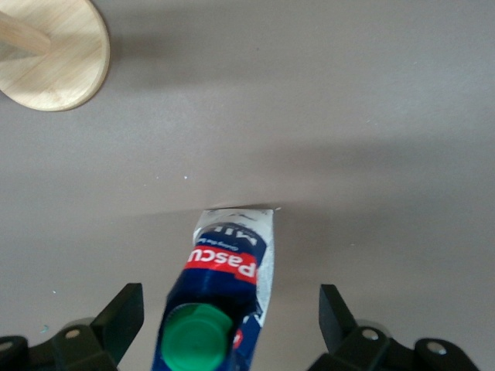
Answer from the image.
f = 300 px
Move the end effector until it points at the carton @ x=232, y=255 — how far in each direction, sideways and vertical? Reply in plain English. Slide 0.0 cm right and 2.4 cm up.
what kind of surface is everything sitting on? a plain grey surface
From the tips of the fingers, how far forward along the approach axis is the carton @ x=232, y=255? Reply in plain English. It's 0.6 cm.
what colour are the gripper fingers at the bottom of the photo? black
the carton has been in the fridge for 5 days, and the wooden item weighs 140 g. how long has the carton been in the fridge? the carton has been in the fridge for 5 days.
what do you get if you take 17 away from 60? taking 17 away from 60 leaves 43.
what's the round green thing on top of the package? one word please cap
